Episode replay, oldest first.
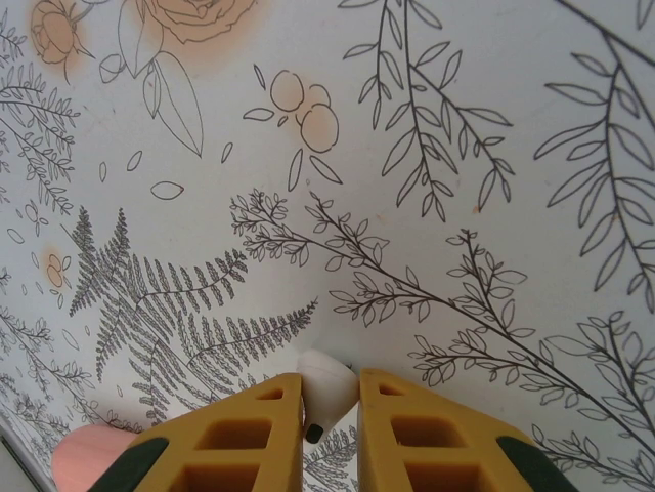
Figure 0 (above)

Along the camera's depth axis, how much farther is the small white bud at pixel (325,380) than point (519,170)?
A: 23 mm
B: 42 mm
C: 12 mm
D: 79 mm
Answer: A
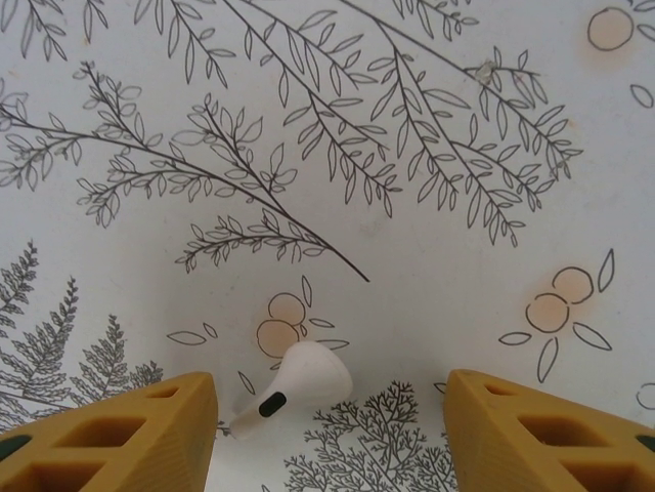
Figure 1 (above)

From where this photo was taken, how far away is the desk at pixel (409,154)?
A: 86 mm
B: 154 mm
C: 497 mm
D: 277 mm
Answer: A
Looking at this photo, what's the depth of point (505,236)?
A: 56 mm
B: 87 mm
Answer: B
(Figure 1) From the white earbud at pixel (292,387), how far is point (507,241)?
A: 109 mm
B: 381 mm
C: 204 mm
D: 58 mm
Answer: D
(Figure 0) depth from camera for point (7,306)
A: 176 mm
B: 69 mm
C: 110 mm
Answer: A
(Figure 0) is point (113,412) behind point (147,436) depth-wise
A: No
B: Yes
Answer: B
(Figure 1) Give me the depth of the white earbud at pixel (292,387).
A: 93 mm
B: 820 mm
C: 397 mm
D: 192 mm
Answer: A
